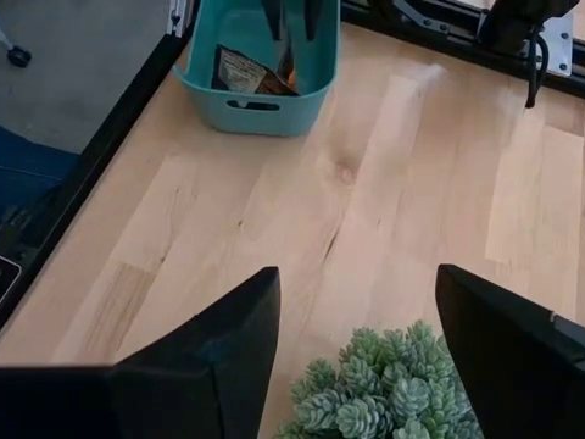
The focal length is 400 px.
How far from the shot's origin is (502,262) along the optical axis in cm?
37.2

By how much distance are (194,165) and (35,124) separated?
1268 millimetres

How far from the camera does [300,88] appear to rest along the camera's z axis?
0.43 metres

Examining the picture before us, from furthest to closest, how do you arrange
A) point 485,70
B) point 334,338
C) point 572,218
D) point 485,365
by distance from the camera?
point 485,70
point 572,218
point 334,338
point 485,365

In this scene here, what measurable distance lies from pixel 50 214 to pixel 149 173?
0.299ft

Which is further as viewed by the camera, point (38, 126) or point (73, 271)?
point (38, 126)

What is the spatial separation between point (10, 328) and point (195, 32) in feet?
1.05

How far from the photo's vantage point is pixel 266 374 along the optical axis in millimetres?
95

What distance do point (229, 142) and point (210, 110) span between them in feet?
0.15

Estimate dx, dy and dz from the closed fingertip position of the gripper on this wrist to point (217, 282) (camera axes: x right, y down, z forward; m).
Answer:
(-0.083, 0.037, 0.245)

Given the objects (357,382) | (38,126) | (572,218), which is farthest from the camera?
(38,126)

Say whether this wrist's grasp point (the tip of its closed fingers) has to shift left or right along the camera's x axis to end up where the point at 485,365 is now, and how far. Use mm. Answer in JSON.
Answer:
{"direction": "right", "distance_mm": 21}

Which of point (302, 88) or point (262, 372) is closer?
point (262, 372)

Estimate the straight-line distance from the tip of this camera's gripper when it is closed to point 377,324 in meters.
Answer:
0.25

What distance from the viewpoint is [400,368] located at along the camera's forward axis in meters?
0.22

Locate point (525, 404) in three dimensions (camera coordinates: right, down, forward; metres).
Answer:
(0.040, 0.031, 0.064)

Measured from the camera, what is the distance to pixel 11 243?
331mm

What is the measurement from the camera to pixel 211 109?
0.38 meters

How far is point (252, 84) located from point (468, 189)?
0.25m

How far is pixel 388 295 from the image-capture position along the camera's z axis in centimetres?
35.4

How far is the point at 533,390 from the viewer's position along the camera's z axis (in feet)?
0.20

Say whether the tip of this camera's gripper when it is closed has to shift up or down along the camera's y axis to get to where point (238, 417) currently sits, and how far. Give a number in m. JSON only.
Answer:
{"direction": "down", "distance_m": 0.017}

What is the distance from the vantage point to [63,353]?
1.071 feet

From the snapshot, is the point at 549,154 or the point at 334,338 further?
the point at 549,154

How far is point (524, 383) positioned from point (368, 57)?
1.529 feet

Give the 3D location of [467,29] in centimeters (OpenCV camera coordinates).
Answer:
(22.0, -23.8, 47.9)

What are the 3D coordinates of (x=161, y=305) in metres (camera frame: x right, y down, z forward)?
(-0.111, 0.074, 0.343)
